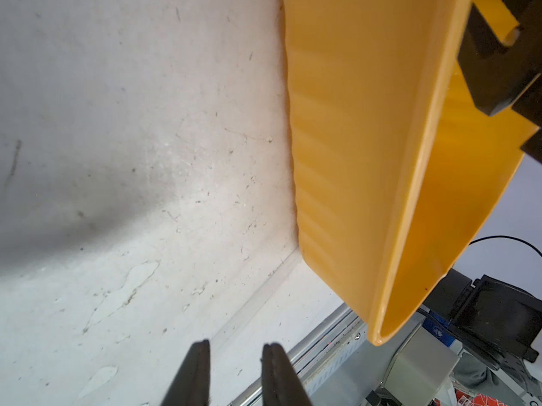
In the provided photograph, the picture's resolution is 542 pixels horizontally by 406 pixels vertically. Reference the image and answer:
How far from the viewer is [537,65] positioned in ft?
0.37

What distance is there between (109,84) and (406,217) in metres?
0.10

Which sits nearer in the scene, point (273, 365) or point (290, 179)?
point (273, 365)

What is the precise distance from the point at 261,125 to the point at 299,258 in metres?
0.11

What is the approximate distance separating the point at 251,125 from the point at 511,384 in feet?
1.53

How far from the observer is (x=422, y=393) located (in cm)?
74.4

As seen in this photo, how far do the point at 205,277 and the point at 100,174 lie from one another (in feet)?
0.25

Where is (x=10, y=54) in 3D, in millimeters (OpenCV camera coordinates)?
(-62, -33, 61)

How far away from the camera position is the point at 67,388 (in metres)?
0.12

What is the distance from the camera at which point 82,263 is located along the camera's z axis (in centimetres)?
9.7

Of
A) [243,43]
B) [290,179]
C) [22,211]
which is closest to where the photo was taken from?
[22,211]

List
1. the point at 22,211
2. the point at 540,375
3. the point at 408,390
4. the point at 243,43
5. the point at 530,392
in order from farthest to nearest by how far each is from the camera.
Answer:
1. the point at 408,390
2. the point at 530,392
3. the point at 540,375
4. the point at 243,43
5. the point at 22,211

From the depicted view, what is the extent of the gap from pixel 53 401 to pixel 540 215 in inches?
30.44

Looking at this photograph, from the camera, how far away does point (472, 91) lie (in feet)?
0.45

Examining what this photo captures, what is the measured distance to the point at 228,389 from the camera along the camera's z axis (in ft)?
0.73

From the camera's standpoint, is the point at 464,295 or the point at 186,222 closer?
the point at 186,222

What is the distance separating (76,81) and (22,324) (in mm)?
80

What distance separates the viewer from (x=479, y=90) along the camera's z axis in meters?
0.13

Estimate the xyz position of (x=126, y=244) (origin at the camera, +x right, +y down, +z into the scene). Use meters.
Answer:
(-0.056, 0.015, 0.106)

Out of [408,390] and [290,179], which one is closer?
[290,179]

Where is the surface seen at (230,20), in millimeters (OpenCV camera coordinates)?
(-14, -58, 95)

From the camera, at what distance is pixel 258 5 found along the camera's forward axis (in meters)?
0.10

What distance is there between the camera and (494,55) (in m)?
0.12
